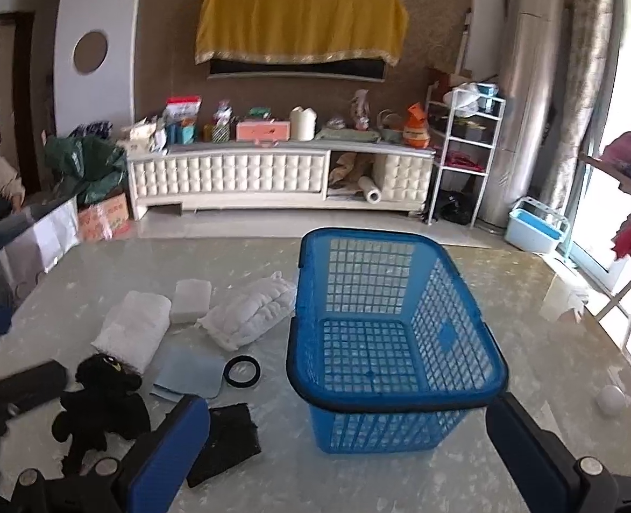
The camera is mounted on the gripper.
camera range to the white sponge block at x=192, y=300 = 462 mm.
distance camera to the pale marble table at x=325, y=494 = 247 mm.
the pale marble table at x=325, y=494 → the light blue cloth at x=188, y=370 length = 223 mm.
